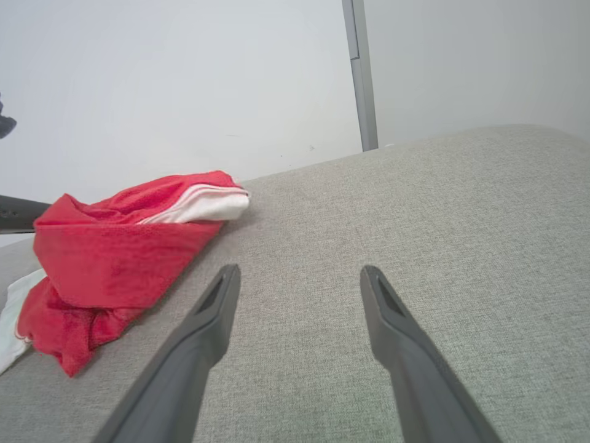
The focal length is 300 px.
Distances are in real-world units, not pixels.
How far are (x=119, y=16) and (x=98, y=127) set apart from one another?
0.670 ft

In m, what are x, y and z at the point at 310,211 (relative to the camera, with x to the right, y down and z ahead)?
(0.015, -0.009, 0.304)

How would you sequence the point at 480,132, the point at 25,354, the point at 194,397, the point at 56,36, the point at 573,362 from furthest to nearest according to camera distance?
the point at 56,36 → the point at 480,132 → the point at 25,354 → the point at 573,362 → the point at 194,397

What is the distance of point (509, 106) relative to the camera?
0.605 meters

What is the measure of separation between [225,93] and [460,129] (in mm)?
483

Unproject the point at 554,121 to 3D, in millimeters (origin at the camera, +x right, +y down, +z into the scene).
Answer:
(548, -211, 620)

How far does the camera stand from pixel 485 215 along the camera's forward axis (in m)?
0.244

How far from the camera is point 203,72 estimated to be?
545 mm

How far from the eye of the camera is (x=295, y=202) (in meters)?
0.326

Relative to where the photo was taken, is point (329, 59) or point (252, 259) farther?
point (329, 59)

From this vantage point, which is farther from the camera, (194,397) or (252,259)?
(252,259)

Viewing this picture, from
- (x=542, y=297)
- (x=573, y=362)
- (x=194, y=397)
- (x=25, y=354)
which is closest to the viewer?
(x=194, y=397)

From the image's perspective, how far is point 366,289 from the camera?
100 mm

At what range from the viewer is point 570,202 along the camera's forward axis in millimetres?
235

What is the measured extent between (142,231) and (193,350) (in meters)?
0.184

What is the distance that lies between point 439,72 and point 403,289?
20.90 inches

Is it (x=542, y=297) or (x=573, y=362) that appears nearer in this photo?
(x=573, y=362)

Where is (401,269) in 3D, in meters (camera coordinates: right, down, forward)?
(0.076, 0.034, 0.217)

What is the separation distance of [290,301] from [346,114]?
472 mm

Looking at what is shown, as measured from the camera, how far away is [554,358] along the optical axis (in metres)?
0.149

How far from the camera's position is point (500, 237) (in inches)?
8.71

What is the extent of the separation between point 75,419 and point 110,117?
0.554 metres

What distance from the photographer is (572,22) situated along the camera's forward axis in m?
0.524
